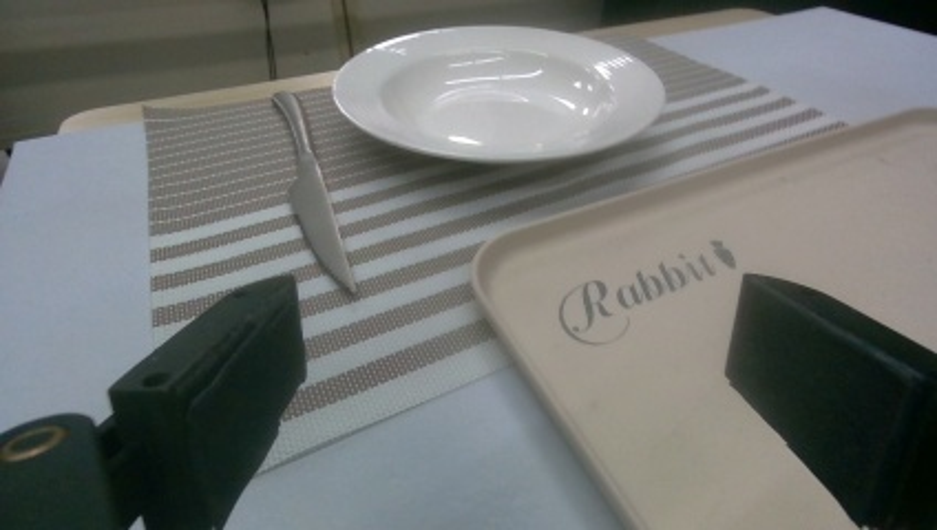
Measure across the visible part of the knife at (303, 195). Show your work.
Actual size ≈ 2.0 cm
Opposite edges: (289, 200), (325, 189)
Apparent size = sqrt((325 - 289)^2 + (200 - 189)^2) = 38 px
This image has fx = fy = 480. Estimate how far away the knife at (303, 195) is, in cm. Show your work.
Distance = focal length * actual size / apparent size = 480 * 2.0 / 38 = 25.3 cm
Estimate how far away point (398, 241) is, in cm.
24.1
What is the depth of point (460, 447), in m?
0.163
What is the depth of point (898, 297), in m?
0.212
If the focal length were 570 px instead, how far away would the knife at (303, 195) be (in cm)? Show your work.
Distance = focal length * actual size / apparent size = 570 * 2.0 / 38 = 30.0 cm
